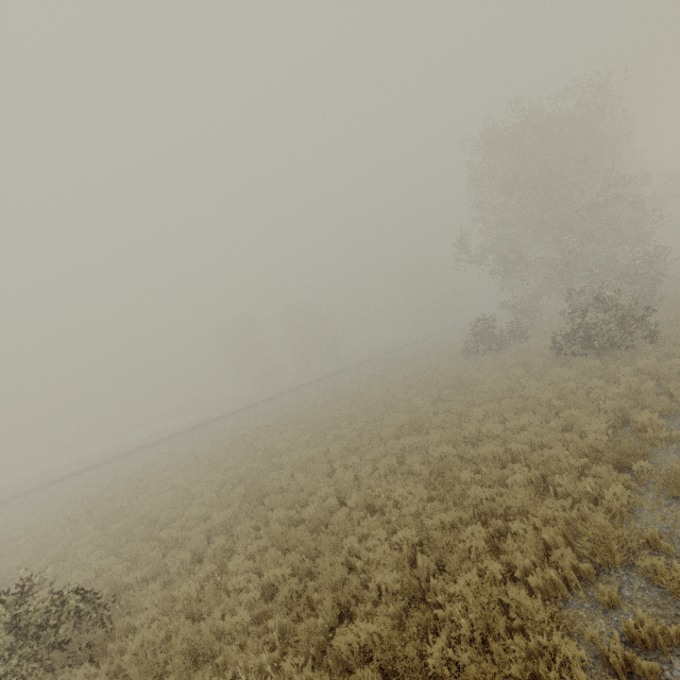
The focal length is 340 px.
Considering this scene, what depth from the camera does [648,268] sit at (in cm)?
2570

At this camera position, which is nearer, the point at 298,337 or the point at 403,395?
the point at 403,395

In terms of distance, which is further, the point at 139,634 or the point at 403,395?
the point at 403,395

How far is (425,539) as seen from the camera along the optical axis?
7.39m

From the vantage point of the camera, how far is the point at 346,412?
21109 millimetres

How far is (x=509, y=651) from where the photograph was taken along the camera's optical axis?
14.3 feet

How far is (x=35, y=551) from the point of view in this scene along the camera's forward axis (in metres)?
13.4

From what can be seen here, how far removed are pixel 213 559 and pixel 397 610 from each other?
5.44 metres

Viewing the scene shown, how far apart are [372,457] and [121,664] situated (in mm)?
7919

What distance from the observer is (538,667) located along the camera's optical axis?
13.2 ft

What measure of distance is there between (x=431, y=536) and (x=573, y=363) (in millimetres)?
13979

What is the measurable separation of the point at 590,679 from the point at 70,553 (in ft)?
51.7

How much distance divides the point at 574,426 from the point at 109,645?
40.6ft

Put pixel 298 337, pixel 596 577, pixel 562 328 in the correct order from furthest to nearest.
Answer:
1. pixel 298 337
2. pixel 562 328
3. pixel 596 577

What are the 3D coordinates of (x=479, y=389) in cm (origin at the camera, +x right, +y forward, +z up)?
(663, 1612, -234)

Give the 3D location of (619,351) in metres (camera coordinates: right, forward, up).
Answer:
(12.66, 15.38, -0.50)

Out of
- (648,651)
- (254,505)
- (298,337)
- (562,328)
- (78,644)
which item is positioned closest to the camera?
(648,651)

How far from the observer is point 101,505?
17375 millimetres

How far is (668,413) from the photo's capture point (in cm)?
920

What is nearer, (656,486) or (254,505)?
(656,486)

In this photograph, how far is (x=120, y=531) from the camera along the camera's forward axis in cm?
1229
